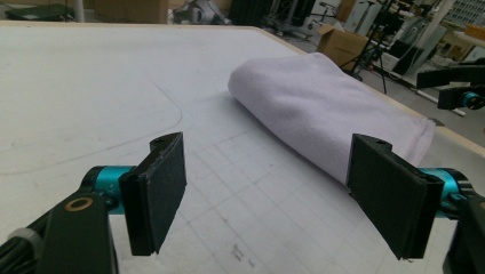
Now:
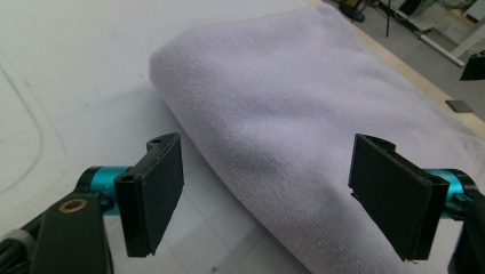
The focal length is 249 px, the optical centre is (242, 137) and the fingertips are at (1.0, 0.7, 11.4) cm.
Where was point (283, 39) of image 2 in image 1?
[294, 68]
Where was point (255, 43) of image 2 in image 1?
[281, 68]
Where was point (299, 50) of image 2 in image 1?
[304, 73]
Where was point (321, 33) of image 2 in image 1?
[316, 67]
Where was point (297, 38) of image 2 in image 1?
[302, 68]
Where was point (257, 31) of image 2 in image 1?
[281, 63]
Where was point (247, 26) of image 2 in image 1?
[276, 61]
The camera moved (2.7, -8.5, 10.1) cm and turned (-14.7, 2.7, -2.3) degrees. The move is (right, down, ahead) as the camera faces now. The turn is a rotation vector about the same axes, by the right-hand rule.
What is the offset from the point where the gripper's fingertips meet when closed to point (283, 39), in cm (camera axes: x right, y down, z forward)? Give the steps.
In image 1: (294, 68)
Lens distortion: small
Corrected for the turn = (294, 68) rotated by (14.7, -2.7, 2.3) degrees = (291, -4)
Shift in y = -4 - 39 = -43 px
Pixels from centre = -4 - 137 = -141 px
Depth = (focal length · move down - pixels from centre · move ahead) / shift = (249 · (-8.5) - (-141) · 10.1) / (-43) = (-2116.5 - (-1424.1)) / (-43) = -692.4 / (-43) = 16.1 cm
Right of the camera = (x - centre x) · depth / focal length = (283 - 242) · 16.1 / 249 = 2.7 cm
Down from the camera = (y - centre y) · depth / focal length = (39 - 137) · 16.1 / 249 = -6.3 cm
Offset = (right, down, depth) - fingertips = (2.7, -6.3, 16.1) - (1.0, 0.7, 11.4) = (1.7, -7.0, 4.7) cm
Between the fingers? no
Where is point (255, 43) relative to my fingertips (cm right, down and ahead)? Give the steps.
In image 1: (281, 68)
Lens distortion: small
Corrected for the turn = (281, 68) rotated by (14.7, -2.7, 2.3) degrees = (277, -5)
Shift in y = -5 - 43 = -48 px
Pixels from centre = -5 - 137 = -142 px
Depth = (focal length · move down - pixels from centre · move ahead) / shift = (249 · (-8.5) - (-142) · 10.1) / (-48) = (-2116.5 - (-1434.2)) / (-48) = -682.3 / (-48) = 14.2 cm
Right of the camera = (x - centre x) · depth / focal length = (255 - 242) · 14.2 / 249 = 0.7 cm
Down from the camera = (y - centre y) · depth / focal length = (43 - 137) · 14.2 / 249 = -5.4 cm
Offset = (right, down, depth) - fingertips = (0.7, -5.4, 14.2) - (1.0, 0.7, 11.4) = (-0.3, -6.1, 2.8) cm
Between the fingers? no
